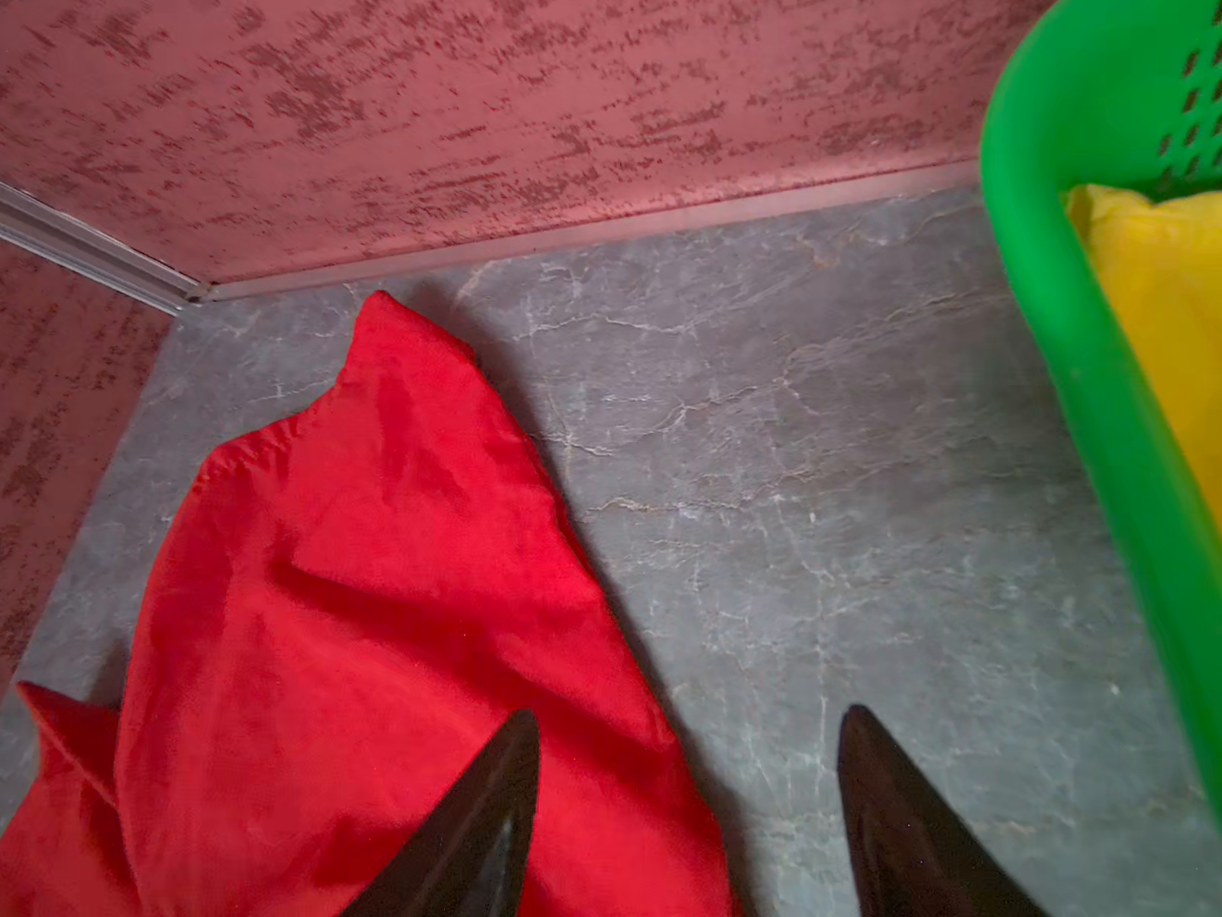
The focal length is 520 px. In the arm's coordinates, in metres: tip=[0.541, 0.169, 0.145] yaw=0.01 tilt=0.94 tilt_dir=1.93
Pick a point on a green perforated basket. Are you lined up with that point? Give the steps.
Green perforated basket: at (1161, 97)
Spot straight below the gripper: (813, 704)
Error right in the image: about 0.132 m
Error up in the image: about 0.154 m
Image right, in the arm's axes = (cos(yaw), sin(yaw)) = (cos(0.01), sin(0.01)) = (1.000, 0.010)
Image up, in the arm's axes = (-sin(yaw), cos(yaw)) = (-0.010, 1.000)
Move = error right * image right + error up * image up = 0.132 * (1.000, 0.010) + 0.154 * (-0.010, 1.000) = (0.130, 0.155) m
Target = tip + move = (0.541, 0.169) + (0.130, 0.155) = (0.671, 0.324) m
Distance to move = sqrt(0.130^2 + 0.155^2) = 0.202 m
Lined up (within 0.02 m)? 0.202 >= 0.02, so no
